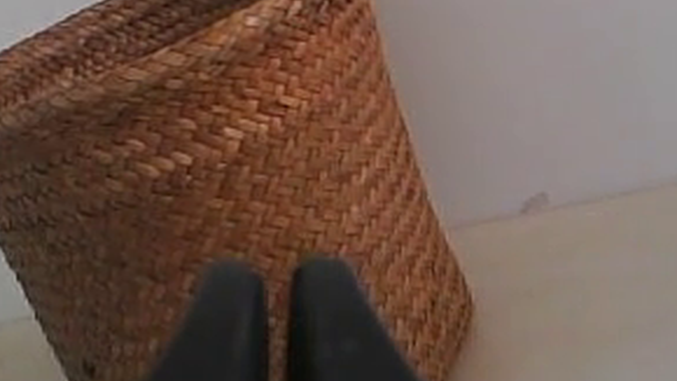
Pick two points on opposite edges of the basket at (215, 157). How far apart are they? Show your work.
Physical size ≈ 21.5 cm
Opposite edges: (46, 342), (399, 104)
Size in pixels = √((399 − 46)² + (342 − 104)²) = 426 px
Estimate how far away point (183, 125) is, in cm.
49.7
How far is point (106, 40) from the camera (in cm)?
71.0
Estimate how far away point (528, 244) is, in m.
0.73
